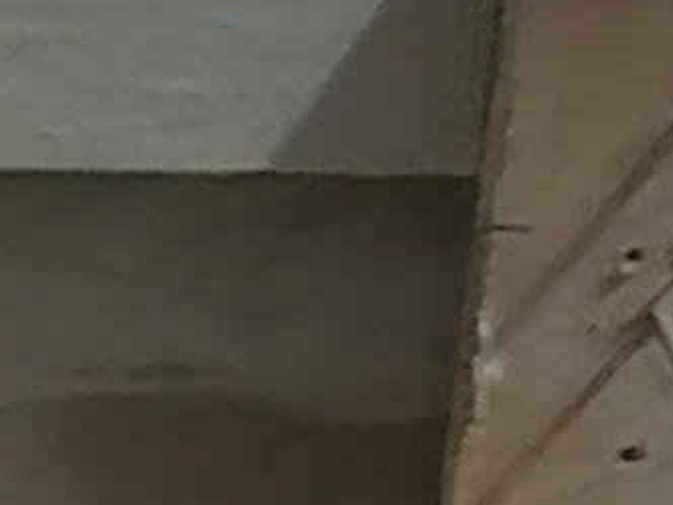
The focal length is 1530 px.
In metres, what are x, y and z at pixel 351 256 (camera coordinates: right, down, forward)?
(0.004, 0.001, 0.412)

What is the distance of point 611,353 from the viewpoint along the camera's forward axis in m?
0.40

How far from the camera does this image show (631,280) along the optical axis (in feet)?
1.25

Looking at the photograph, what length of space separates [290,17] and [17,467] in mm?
207

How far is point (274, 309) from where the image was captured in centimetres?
43.2

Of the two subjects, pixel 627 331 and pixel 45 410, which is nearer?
pixel 627 331

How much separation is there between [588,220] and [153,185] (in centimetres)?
10.9

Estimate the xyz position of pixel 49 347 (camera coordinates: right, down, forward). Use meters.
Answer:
(-0.084, 0.028, 0.449)

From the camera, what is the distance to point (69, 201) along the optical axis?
1.309ft

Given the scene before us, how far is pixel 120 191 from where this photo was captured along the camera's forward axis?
1.287 ft

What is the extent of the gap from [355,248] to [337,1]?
0.270 feet

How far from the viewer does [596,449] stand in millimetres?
428

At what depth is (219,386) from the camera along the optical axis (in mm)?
461

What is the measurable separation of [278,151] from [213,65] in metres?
0.03

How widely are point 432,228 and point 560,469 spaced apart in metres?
0.09

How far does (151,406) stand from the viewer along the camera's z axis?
1.536 ft

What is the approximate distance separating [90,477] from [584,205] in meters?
0.21

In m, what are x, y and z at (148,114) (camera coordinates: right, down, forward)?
(-0.044, -0.032, 0.361)

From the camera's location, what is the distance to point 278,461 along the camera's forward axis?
49.0 centimetres
